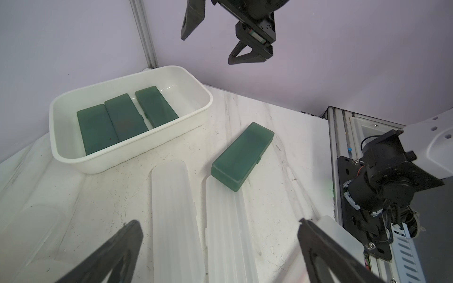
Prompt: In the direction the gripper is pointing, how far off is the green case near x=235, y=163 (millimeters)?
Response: 215

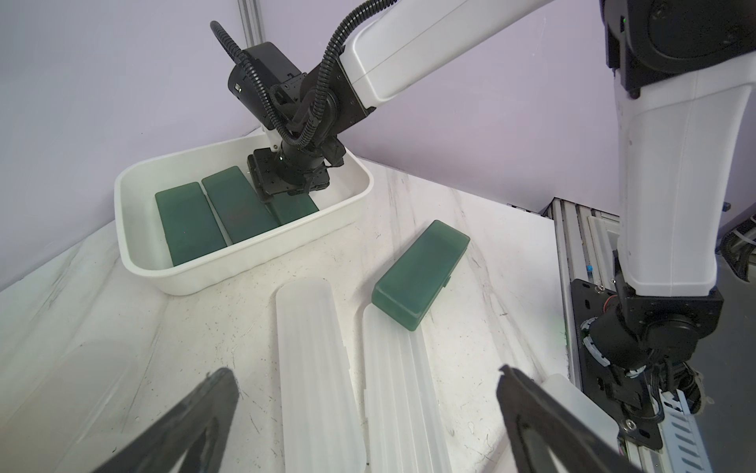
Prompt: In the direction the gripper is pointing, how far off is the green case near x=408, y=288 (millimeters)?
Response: 216

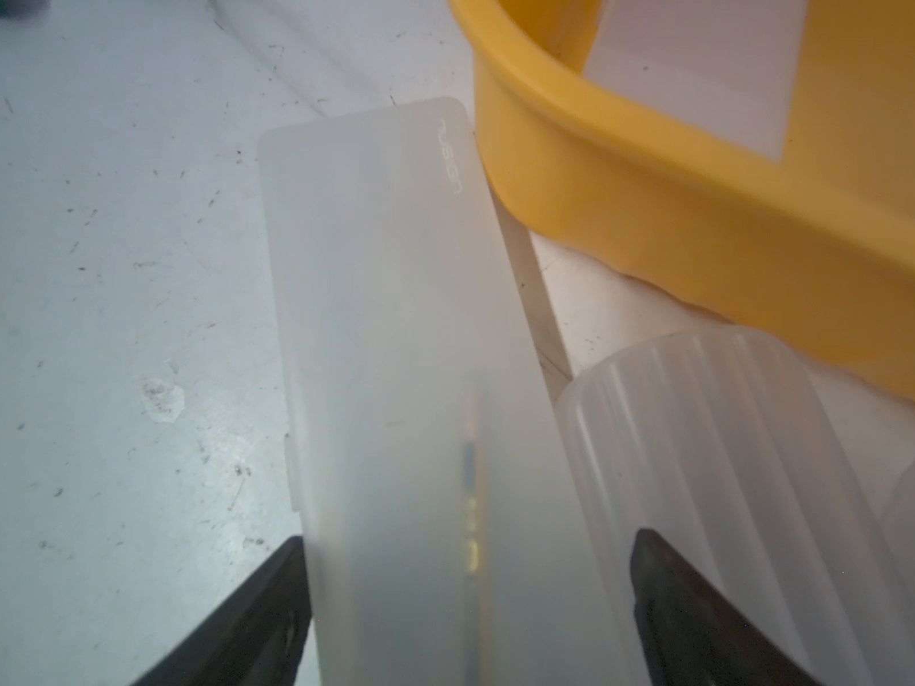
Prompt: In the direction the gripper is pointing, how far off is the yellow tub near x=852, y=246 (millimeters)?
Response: 16

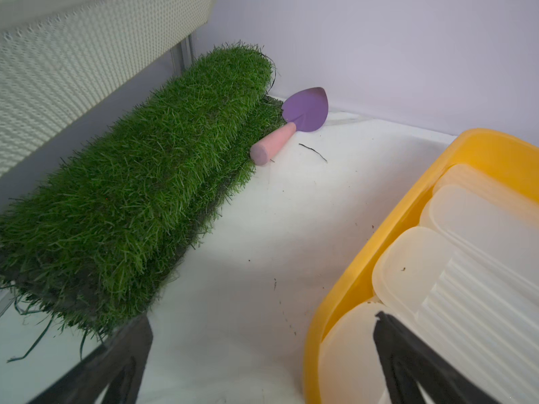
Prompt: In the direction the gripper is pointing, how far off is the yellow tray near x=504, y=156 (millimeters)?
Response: 196

